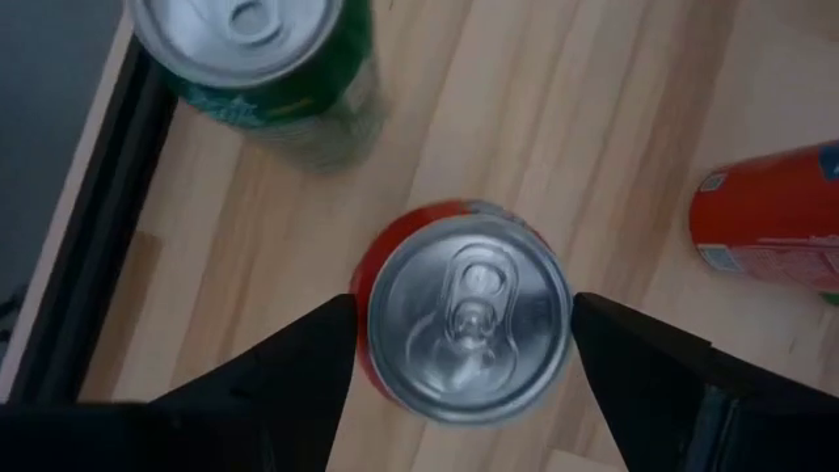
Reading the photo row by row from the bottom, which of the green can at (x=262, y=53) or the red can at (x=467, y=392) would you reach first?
the red can

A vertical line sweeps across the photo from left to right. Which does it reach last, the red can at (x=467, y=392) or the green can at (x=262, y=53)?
the red can

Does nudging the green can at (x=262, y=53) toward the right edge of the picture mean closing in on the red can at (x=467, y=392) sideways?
yes

